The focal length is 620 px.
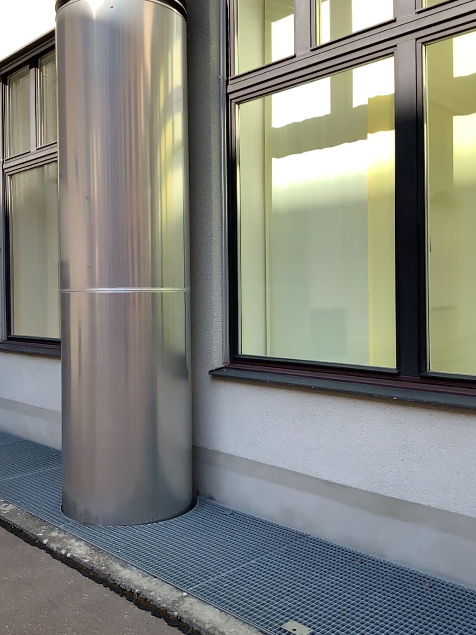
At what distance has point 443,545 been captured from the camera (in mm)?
2921

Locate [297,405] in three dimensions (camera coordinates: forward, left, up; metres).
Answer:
(3.54, -0.33, -0.49)

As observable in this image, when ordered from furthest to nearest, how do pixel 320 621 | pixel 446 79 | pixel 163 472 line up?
1. pixel 163 472
2. pixel 446 79
3. pixel 320 621

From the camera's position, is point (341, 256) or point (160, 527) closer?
point (160, 527)

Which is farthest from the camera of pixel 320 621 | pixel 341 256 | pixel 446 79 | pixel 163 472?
pixel 341 256

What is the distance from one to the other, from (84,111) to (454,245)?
217 cm

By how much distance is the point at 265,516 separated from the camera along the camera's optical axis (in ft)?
12.1

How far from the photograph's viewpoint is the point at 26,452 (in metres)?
4.91

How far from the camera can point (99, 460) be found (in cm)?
352

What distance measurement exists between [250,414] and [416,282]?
1.28 m

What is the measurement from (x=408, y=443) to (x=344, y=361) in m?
0.96

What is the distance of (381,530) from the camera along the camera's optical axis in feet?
10.3

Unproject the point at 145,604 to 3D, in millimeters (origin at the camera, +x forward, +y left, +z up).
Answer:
(2706, 394, -1222)

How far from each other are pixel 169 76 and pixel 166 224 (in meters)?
0.90

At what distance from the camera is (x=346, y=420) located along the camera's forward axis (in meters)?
3.29

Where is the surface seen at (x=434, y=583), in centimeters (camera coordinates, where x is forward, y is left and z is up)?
(286, -88, -119)

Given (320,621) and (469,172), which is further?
(469,172)

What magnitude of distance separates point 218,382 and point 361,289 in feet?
3.49

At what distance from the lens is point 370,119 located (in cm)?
373

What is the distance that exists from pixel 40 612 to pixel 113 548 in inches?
23.7

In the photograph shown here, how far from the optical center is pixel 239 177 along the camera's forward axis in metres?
4.11

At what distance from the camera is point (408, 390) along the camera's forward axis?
3.10 metres

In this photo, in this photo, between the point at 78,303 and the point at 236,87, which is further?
the point at 236,87
